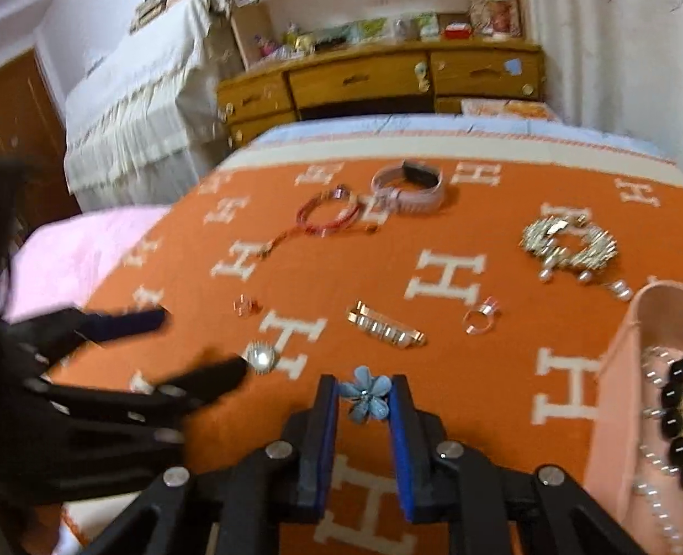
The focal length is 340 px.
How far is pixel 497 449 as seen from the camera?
0.13m

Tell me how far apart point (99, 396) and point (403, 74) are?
1089 mm

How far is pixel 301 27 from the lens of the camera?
4.258ft

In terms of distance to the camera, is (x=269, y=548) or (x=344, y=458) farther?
(x=344, y=458)

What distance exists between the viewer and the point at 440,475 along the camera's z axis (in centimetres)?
7.0

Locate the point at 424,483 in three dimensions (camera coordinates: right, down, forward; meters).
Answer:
(0.019, 0.049, 0.068)

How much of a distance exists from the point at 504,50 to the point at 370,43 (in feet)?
1.85

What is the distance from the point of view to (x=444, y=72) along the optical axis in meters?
0.85

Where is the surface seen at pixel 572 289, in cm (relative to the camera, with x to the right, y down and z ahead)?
(14.6, 0.6, 17.9)

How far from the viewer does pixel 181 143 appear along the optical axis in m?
1.25

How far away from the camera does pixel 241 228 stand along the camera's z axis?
328mm

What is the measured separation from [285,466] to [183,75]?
1.53 metres

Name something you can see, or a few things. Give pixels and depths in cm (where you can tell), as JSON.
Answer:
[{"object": "red cord bracelet", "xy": [329, 214]}, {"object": "pink watch", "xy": [408, 188]}, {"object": "pearl pin", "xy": [386, 331], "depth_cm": 19.2}, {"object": "crystal-and-pearl brooch", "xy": [571, 246], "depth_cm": 20.4}, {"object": "round white brooch", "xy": [261, 357], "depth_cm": 20.1}, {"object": "blue flower brooch", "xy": [364, 397], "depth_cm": 11.3}]

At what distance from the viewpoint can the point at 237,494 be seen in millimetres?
61

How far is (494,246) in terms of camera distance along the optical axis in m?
0.22

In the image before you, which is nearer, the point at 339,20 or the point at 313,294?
the point at 313,294

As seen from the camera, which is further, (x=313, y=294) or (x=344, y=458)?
(x=313, y=294)

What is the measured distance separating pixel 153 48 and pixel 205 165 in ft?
2.29
